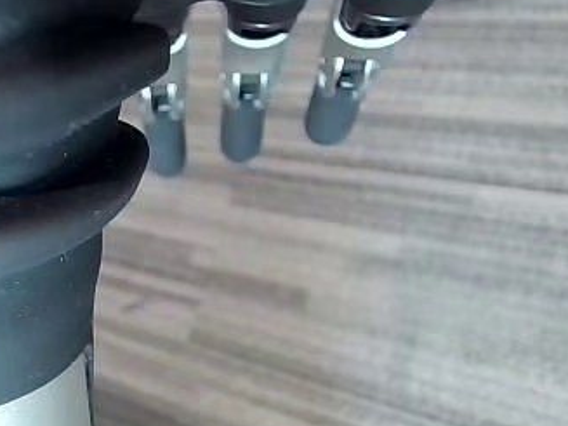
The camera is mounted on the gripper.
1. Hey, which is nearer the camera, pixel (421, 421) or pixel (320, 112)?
pixel (320, 112)
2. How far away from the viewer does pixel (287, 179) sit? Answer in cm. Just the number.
57.1
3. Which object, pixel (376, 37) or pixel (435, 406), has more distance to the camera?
pixel (435, 406)
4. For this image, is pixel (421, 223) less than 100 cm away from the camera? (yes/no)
Yes
